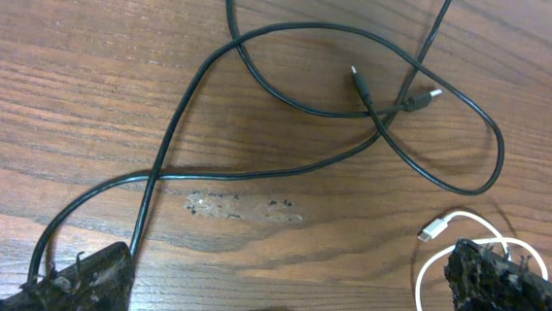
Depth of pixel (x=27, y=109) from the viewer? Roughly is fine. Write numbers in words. twenty centimetres
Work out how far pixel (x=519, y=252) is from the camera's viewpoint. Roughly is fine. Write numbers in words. twenty-six centimetres
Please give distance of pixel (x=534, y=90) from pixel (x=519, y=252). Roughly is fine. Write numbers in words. fifteen centimetres
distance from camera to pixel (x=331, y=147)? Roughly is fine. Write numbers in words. twenty-four centimetres
